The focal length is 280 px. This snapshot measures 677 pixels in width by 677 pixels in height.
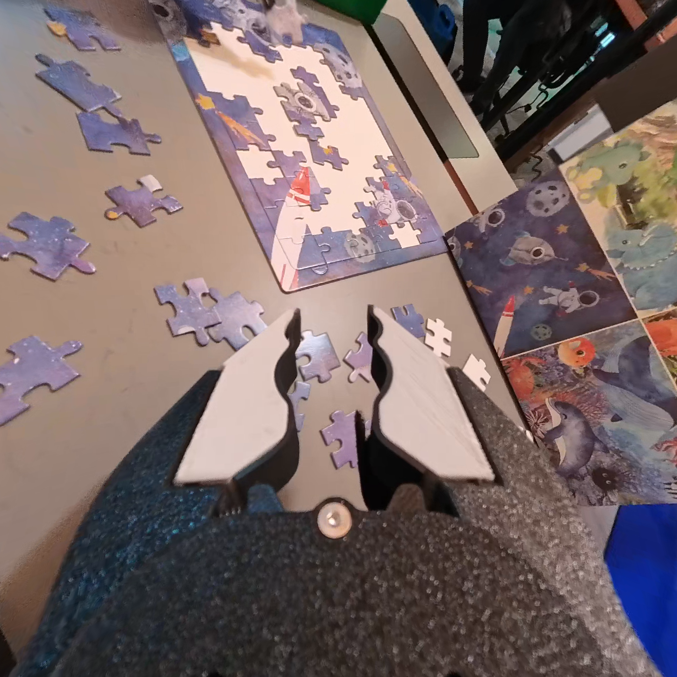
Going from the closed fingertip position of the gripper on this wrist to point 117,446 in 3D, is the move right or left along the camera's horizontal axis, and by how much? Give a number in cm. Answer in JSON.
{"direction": "left", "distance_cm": 10.5}

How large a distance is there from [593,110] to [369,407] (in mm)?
3916

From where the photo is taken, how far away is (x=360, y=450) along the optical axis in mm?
194

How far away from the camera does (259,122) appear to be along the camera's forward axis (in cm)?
24.3

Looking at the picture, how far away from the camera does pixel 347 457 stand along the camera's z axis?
18.9 centimetres

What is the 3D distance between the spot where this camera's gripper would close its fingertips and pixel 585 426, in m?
0.272

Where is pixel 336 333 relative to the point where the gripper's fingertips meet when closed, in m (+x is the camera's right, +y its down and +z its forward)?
(-0.001, 0.011, 0.063)

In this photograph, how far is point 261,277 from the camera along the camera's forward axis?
0.201 meters

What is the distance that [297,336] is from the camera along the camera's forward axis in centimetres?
12.6

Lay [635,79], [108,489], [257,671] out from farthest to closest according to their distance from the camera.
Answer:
[635,79] > [108,489] > [257,671]

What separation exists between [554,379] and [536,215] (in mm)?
157

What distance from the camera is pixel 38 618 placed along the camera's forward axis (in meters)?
0.109

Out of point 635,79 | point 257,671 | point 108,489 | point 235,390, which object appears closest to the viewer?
point 257,671

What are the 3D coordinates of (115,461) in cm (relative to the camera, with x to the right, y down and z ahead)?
(-10.5, 5.8, 13.4)

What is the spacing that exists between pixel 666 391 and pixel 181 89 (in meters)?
0.453

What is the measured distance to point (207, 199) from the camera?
0.199 m

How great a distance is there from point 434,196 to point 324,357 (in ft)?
0.854

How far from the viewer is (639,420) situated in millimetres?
243

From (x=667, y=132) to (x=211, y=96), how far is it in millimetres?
360

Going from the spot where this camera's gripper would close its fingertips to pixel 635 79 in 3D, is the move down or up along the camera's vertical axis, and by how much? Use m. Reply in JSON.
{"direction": "up", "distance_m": 0.213}

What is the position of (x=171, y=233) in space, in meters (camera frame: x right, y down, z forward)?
(-0.105, -0.066, 0.179)

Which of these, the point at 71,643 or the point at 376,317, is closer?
the point at 71,643

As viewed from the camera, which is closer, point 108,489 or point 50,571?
point 108,489

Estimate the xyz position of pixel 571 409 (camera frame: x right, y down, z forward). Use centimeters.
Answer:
(22.0, 6.7, 26.8)

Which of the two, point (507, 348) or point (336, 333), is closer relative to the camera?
point (336, 333)

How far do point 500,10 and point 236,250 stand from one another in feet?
8.349

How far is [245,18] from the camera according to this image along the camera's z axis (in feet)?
0.898
